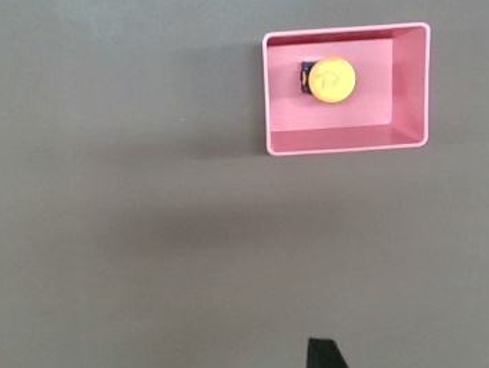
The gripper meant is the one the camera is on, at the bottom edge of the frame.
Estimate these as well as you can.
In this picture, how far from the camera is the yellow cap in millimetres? 454 mm
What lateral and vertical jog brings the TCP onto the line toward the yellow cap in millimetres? 135 mm to the right and 95 mm up
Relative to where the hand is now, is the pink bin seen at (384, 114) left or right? right
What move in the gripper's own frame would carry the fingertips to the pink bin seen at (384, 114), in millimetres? 212 mm to the right, 59 mm up and 385 mm forward
